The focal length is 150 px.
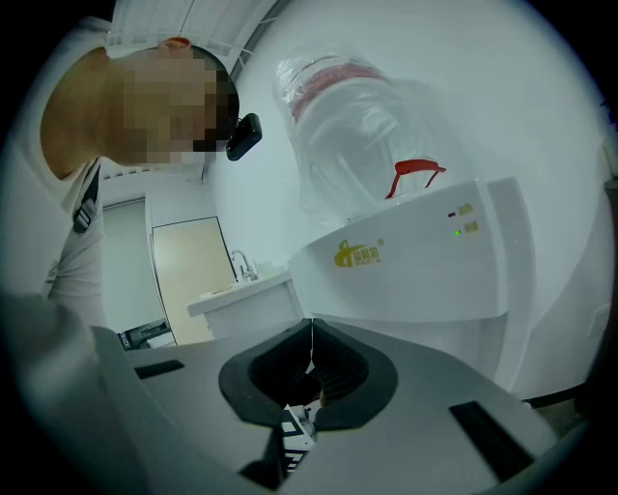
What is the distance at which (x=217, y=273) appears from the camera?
1499mm

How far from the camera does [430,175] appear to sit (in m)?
0.152

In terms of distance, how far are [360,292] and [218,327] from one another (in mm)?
581

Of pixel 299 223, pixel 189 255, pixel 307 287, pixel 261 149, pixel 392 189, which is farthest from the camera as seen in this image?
pixel 189 255

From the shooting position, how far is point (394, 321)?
130 mm

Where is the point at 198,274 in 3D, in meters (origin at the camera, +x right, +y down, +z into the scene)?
(-1.249, 0.310, 1.378)

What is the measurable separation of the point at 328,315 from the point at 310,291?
0.045 metres

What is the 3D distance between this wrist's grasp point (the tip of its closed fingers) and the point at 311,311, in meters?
0.135

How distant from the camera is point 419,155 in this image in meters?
0.152

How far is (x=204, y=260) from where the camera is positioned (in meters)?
1.474

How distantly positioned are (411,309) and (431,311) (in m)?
0.018

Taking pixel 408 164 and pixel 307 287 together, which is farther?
pixel 307 287

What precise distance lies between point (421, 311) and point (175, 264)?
6.503 feet

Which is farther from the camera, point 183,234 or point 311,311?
point 183,234

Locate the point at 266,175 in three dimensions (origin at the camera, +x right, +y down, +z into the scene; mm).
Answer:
(-247, -402, 762)

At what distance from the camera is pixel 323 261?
0.594 ft

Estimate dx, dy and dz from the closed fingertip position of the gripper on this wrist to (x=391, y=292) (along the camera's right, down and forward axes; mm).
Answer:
(85, -9, 20)

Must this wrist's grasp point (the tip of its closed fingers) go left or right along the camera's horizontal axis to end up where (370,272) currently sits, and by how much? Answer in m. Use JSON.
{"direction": "right", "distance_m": 0.066}

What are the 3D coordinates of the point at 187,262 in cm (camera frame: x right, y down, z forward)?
(-138.7, 18.3, 136.0)

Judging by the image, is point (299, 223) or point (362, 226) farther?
point (299, 223)

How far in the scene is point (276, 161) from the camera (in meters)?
0.679

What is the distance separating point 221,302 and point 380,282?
0.574 metres

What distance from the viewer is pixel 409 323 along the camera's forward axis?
0.117 metres

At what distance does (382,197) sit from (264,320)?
65.6cm

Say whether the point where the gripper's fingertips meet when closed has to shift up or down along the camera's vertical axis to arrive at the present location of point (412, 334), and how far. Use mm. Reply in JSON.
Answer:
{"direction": "down", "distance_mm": 44}

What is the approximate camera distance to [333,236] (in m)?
0.160

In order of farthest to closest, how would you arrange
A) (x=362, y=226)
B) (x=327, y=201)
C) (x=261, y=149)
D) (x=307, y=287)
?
(x=261, y=149), (x=327, y=201), (x=307, y=287), (x=362, y=226)
